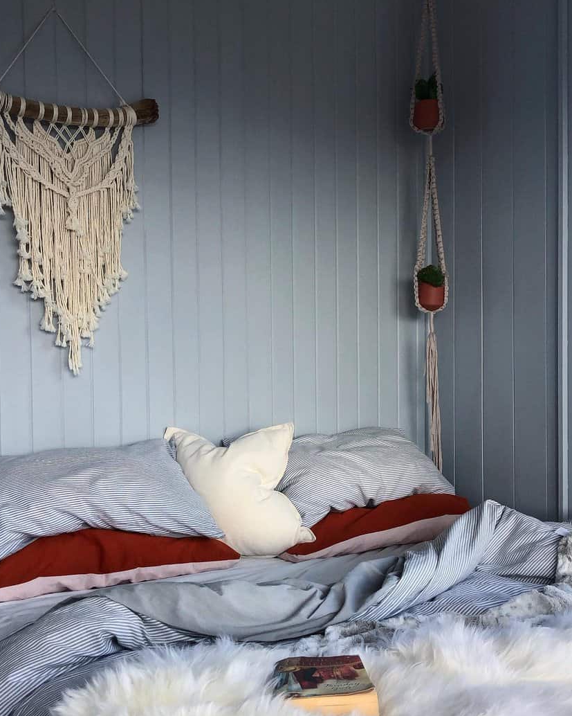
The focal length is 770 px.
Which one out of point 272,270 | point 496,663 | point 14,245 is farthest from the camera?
point 272,270

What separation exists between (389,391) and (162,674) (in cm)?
205

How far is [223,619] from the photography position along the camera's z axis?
4.94 ft

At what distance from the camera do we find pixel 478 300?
9.74ft

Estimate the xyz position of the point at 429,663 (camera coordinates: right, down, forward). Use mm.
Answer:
(239, 507, 1282)

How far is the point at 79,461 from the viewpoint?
215cm

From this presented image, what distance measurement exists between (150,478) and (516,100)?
1.87 m

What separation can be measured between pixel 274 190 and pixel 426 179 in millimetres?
658

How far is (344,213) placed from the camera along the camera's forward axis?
3.02 metres

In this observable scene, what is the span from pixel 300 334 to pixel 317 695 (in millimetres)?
1880

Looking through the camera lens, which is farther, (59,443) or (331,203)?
(331,203)

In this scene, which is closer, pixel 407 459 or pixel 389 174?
pixel 407 459

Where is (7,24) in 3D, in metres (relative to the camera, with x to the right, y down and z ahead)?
(-0.85, -1.02, 2.35)

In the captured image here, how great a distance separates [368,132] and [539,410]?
4.17 ft

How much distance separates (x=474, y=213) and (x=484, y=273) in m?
0.24

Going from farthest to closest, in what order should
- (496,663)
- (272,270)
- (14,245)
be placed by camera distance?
(272,270), (14,245), (496,663)

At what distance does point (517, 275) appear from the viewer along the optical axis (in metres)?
2.79

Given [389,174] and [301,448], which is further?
[389,174]

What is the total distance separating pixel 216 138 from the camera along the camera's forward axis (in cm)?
273

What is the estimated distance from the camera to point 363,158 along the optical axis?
306 cm

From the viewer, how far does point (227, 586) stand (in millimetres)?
1562

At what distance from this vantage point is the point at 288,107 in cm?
289

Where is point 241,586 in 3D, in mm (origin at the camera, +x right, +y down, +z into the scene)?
(-90, 464, 1575)
